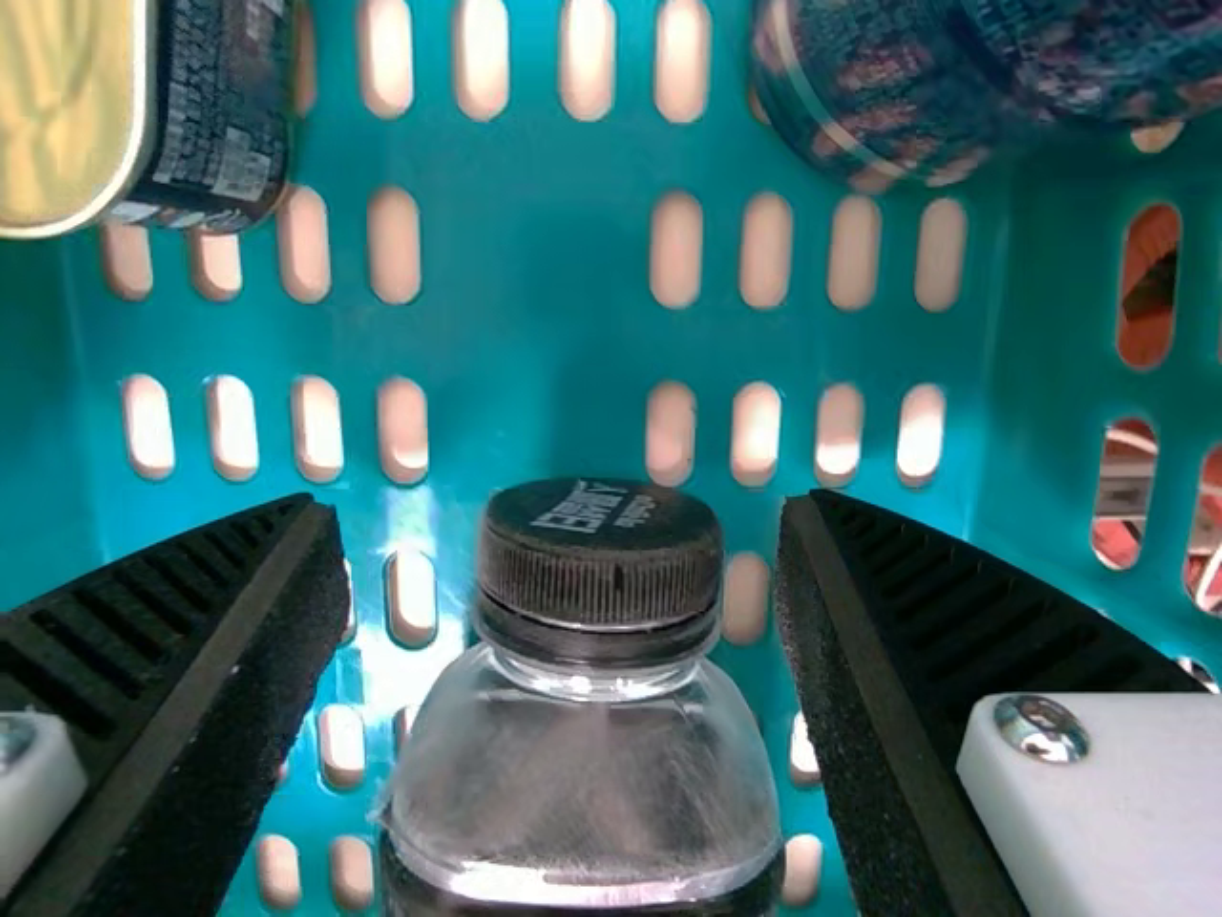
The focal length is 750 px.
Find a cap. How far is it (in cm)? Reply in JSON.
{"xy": [600, 572], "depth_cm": 10.5}
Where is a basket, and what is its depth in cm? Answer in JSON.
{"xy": [520, 367], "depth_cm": 15.3}
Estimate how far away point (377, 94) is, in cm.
14.0
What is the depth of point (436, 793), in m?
0.110
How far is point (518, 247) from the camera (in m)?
0.148
